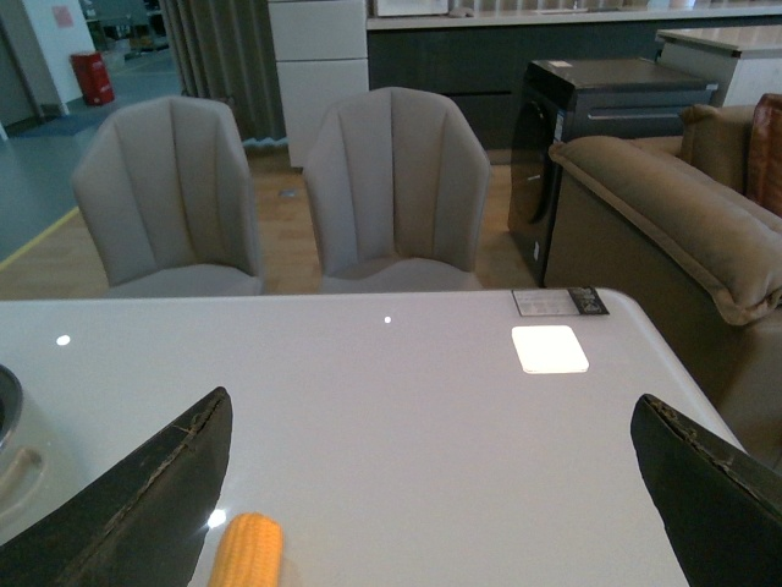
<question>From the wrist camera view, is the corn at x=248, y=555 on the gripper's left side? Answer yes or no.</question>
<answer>Yes.</answer>
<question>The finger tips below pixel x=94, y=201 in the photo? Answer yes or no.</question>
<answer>Yes.</answer>
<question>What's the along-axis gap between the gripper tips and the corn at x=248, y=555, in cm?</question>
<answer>14.8 centimetres.</answer>
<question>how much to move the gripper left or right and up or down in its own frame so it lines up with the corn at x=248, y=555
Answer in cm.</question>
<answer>11.9 centimetres to the left, 28.9 centimetres down.</answer>
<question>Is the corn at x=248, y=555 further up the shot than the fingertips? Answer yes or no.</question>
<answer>No.</answer>
